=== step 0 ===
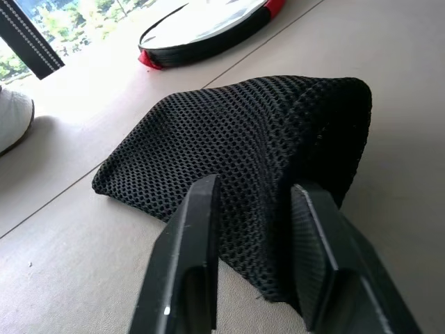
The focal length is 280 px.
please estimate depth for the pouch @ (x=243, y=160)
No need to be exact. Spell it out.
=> fourteen centimetres
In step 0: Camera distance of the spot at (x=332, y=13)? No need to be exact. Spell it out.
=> twenty-five centimetres
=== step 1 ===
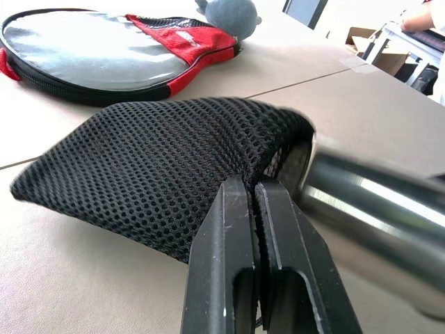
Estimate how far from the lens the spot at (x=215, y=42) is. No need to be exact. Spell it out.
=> thirty-five centimetres
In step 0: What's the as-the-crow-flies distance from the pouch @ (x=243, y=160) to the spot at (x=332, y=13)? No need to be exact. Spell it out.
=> nineteen centimetres
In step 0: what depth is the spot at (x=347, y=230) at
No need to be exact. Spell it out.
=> seven centimetres
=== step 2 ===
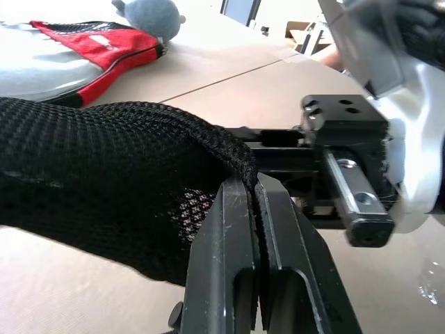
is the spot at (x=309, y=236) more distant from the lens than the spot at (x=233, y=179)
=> no
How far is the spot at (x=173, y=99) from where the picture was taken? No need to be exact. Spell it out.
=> thirty-one centimetres
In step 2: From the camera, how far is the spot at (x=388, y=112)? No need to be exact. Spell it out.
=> thirteen centimetres
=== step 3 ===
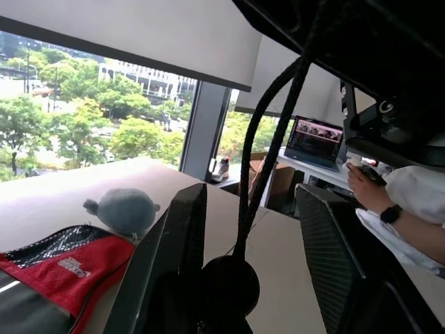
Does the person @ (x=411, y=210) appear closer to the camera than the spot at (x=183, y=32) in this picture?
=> yes
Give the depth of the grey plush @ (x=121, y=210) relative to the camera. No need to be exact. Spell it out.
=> thirty-nine centimetres
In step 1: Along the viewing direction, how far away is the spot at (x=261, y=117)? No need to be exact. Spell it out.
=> eleven centimetres
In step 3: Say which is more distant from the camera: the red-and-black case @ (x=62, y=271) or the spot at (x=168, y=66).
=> the spot at (x=168, y=66)
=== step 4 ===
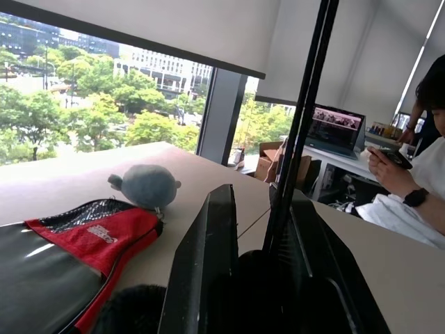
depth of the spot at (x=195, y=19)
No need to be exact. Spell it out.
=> seventy-nine centimetres
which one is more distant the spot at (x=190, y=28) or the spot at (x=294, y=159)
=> the spot at (x=190, y=28)
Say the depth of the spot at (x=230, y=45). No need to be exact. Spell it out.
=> ninety-one centimetres
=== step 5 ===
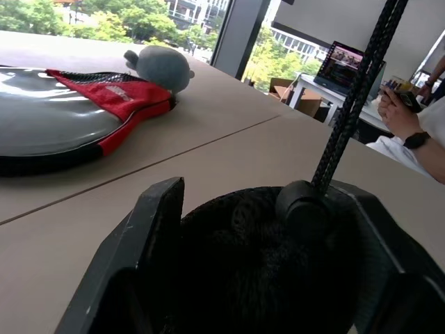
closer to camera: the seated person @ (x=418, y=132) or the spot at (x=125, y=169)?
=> the spot at (x=125, y=169)
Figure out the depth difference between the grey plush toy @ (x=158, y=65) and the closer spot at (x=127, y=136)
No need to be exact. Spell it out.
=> eleven centimetres
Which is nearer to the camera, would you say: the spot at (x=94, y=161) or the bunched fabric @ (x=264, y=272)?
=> the bunched fabric @ (x=264, y=272)
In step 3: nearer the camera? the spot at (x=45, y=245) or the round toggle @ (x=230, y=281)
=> the round toggle @ (x=230, y=281)
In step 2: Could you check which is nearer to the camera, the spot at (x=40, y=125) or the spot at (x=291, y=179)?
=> the spot at (x=40, y=125)
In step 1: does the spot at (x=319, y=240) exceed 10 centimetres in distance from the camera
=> no
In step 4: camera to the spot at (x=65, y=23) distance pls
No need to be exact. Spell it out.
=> fifty-seven centimetres
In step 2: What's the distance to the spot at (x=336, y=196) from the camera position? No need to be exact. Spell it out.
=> eleven centimetres
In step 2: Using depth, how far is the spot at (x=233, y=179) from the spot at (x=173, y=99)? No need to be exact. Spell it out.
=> twenty-four centimetres
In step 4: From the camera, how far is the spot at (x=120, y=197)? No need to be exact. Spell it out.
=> forty-three centimetres
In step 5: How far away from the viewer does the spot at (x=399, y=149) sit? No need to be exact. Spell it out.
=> seventy-three centimetres
